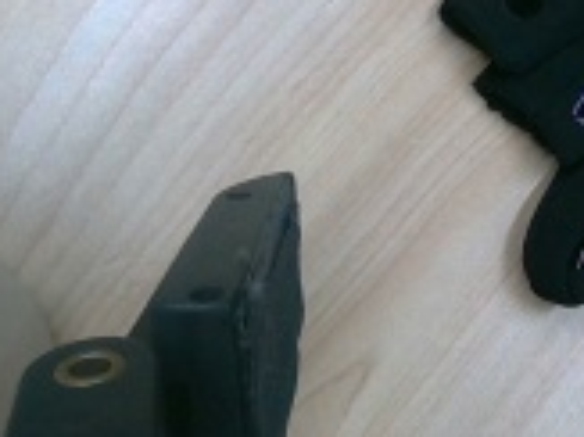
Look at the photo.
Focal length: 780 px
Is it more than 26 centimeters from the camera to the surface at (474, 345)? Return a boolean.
false
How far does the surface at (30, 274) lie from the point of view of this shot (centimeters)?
20 centimeters
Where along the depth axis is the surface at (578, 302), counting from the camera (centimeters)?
18 centimeters
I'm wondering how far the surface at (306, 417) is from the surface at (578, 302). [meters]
0.07 meters
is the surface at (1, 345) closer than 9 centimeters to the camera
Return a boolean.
false
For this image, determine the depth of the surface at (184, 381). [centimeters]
8 centimeters
